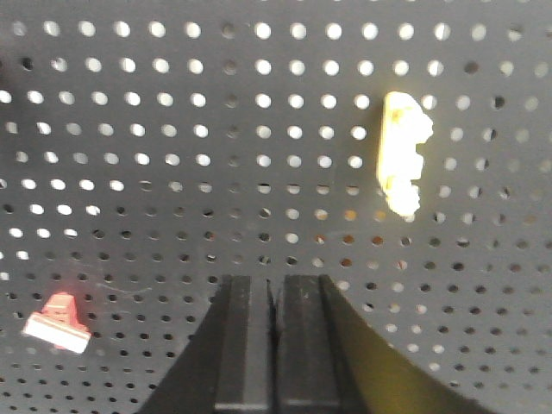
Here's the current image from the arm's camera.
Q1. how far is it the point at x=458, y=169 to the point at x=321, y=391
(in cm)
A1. Roughly 18.3 cm.

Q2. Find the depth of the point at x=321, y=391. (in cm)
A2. Roughly 7.1 cm.

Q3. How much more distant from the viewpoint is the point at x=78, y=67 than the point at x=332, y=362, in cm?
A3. Roughly 13.3 cm.

